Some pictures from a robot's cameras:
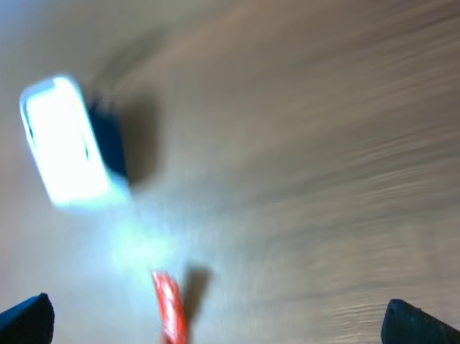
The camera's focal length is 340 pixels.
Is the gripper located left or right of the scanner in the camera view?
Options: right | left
right
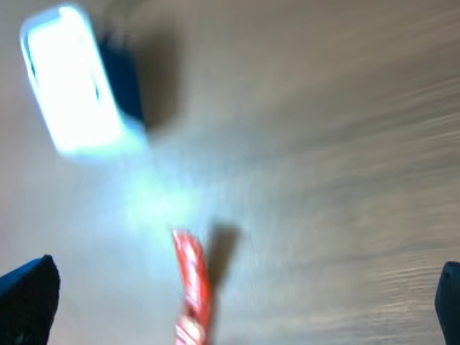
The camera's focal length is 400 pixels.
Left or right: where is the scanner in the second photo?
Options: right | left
left
